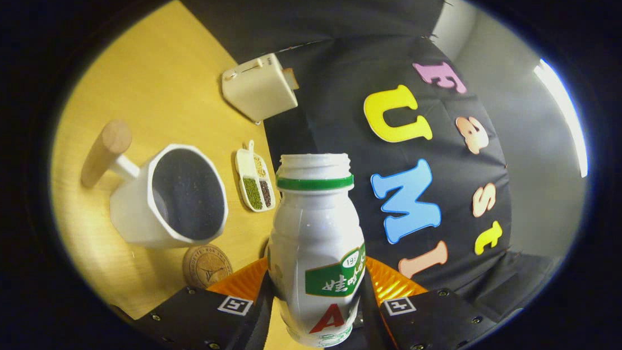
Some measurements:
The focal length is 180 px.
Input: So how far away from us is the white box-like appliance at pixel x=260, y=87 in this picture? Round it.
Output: 16 in
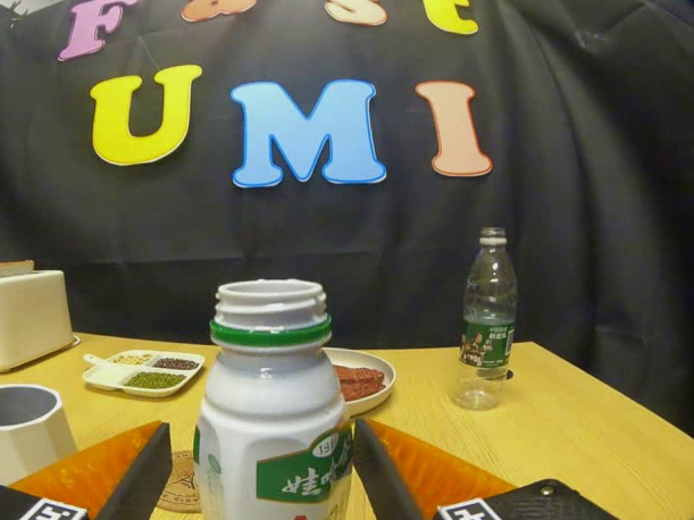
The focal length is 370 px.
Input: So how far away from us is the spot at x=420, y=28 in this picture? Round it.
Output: 32 in
